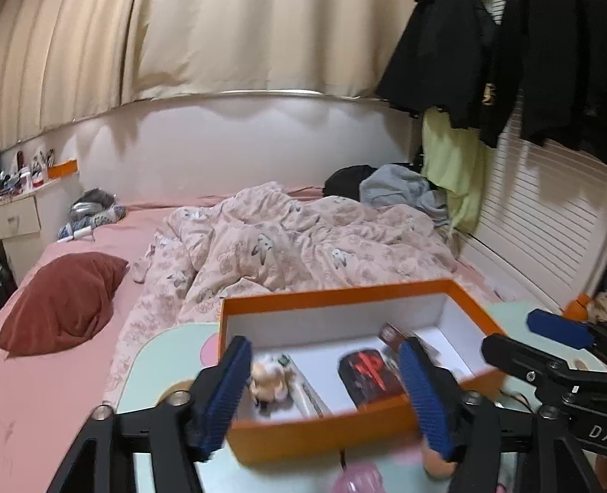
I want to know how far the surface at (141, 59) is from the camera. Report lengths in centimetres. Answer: Roughly 99.1 cm
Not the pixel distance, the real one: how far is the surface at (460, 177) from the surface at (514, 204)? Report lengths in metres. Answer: Roughly 0.241 m
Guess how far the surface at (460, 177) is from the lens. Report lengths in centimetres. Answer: Roughly 93.6 cm
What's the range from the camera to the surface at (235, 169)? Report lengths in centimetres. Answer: Roughly 136.2 cm
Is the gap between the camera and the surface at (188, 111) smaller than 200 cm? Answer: Yes
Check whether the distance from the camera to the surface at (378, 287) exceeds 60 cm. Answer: No
